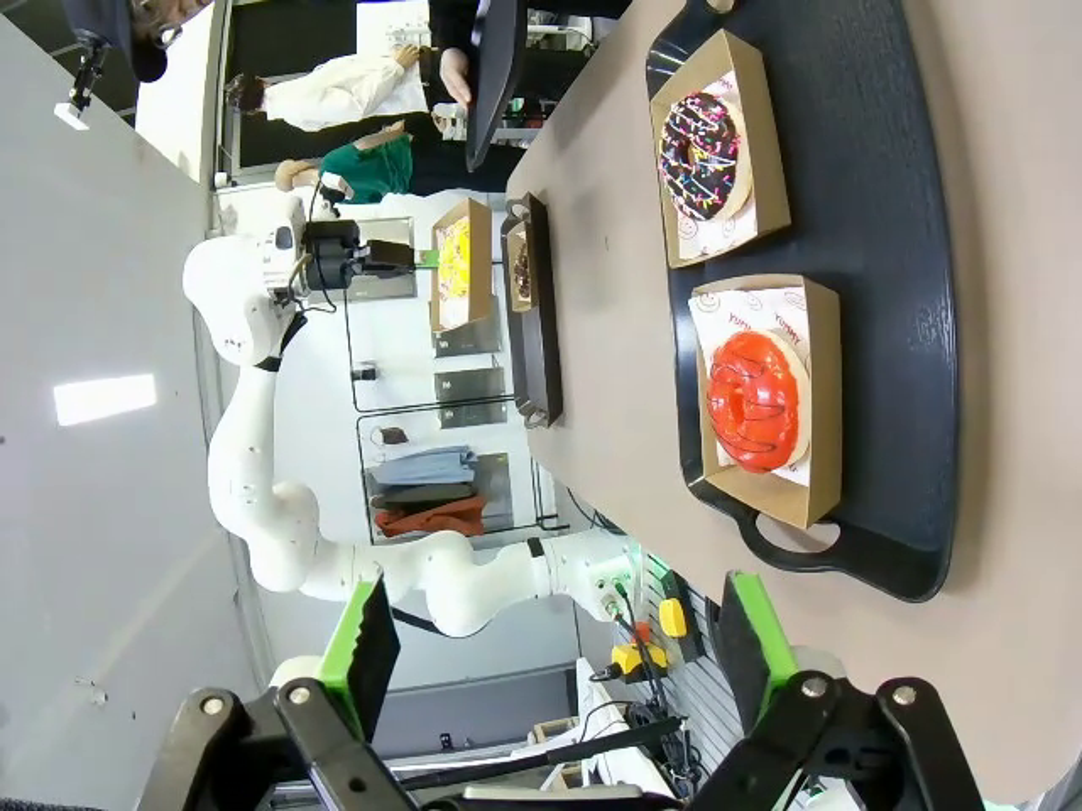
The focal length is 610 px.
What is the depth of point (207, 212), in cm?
404.6
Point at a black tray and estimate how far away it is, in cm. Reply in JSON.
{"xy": [531, 330], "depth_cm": 102.7}
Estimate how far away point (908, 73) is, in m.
0.230
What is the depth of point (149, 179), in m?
2.942
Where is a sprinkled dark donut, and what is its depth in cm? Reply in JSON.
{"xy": [700, 139], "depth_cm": 37.2}
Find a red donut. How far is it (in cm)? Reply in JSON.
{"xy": [761, 387], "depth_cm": 34.7}
